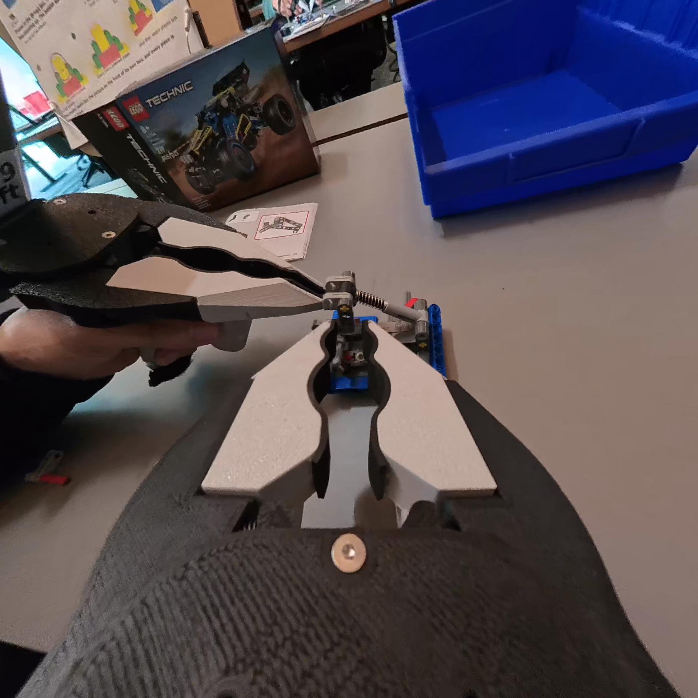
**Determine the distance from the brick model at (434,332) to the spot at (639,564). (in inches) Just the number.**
5.0

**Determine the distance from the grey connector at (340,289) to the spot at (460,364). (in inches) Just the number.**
3.6

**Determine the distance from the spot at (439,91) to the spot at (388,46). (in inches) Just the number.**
54.3

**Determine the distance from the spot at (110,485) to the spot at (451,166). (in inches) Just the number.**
13.2

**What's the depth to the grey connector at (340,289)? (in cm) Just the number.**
14.7

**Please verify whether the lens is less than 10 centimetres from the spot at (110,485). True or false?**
False

